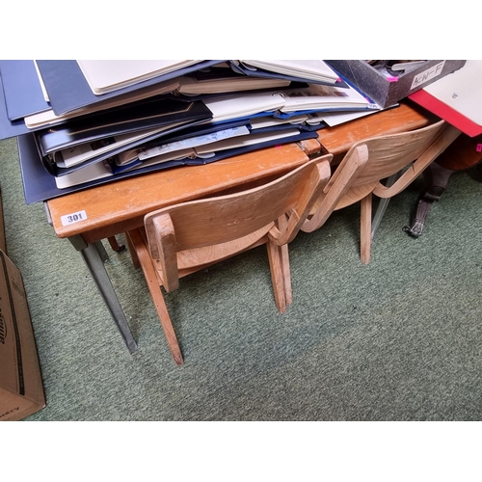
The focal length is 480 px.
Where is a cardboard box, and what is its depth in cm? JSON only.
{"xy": [391, 87], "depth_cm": 100.3}
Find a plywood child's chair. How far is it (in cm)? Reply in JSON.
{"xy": [226, 235], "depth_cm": 90.1}
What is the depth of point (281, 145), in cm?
98.2
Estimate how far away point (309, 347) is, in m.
1.29
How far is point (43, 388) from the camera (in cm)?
120.5
